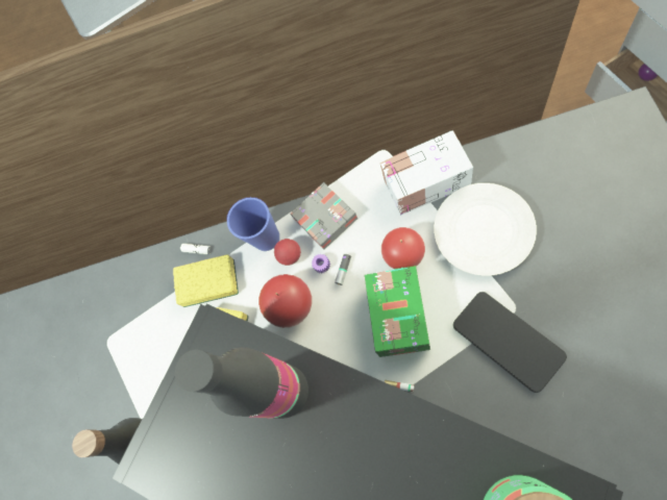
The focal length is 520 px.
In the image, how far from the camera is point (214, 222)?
1462mm

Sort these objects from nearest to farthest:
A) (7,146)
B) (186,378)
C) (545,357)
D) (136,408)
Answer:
(186,378) → (545,357) → (136,408) → (7,146)

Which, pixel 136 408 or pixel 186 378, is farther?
pixel 136 408

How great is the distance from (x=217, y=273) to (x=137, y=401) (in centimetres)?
24.4

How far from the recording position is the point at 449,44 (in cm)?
102.4

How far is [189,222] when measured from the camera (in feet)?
4.679

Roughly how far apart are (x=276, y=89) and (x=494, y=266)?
21.17 inches

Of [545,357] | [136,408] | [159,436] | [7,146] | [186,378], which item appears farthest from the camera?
[7,146]

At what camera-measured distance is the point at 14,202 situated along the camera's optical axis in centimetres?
114.5

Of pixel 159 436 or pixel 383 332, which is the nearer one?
pixel 159 436

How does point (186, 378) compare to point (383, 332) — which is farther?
point (383, 332)

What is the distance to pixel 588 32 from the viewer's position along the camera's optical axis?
1.865m

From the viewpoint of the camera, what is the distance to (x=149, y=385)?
855 millimetres

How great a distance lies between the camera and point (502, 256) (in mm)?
803

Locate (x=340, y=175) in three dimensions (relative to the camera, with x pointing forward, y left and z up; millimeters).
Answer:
(1396, -18, 199)

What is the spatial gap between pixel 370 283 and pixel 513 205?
262 millimetres

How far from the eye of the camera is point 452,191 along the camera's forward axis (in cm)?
85.2

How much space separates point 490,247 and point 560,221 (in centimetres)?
11.5

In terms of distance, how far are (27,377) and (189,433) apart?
0.471 metres

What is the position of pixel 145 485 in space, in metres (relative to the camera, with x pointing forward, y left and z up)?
(0.592, 0.213, -0.267)

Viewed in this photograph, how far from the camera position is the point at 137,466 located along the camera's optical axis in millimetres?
601

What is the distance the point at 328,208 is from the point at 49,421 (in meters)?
0.583

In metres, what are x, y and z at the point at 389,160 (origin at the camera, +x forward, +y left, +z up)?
(0.828, -0.088, 0.141)
